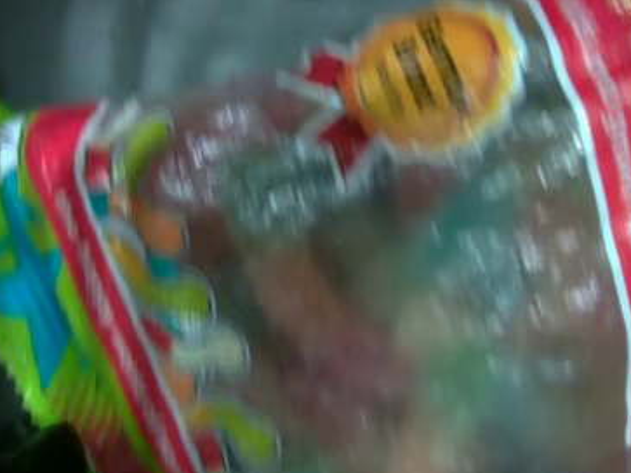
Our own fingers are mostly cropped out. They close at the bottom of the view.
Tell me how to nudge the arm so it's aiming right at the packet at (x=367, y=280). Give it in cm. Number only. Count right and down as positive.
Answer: [-0.1, -2.8]
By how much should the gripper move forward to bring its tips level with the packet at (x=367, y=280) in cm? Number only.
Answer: 1.1
